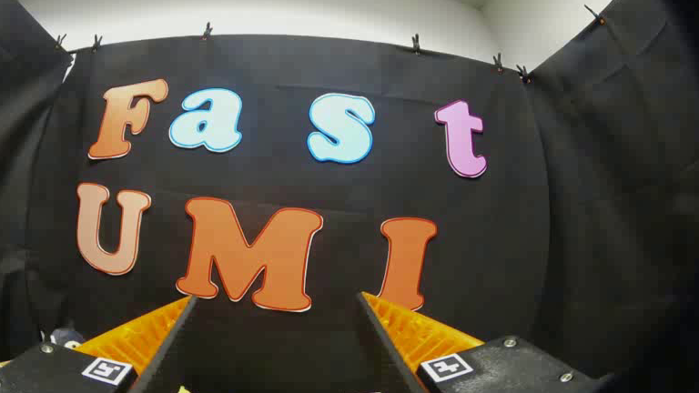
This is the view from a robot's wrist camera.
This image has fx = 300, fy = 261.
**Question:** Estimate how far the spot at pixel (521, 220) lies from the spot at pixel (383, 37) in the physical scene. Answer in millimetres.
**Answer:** The spot at pixel (383, 37) and the spot at pixel (521, 220) are 1333 millimetres apart.

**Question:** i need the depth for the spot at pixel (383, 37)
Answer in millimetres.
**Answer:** From the viewpoint of this photo, the spot at pixel (383, 37) is 1497 millimetres away.

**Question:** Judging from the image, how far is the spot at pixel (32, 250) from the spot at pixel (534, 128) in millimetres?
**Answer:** The spot at pixel (534, 128) lies at a distance from the spot at pixel (32, 250) of about 1963 millimetres.

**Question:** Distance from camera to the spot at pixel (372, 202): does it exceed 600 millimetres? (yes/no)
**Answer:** yes

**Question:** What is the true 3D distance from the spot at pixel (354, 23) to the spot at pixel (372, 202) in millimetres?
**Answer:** Taking depth into account, the spot at pixel (354, 23) and the spot at pixel (372, 202) are 1347 millimetres apart.

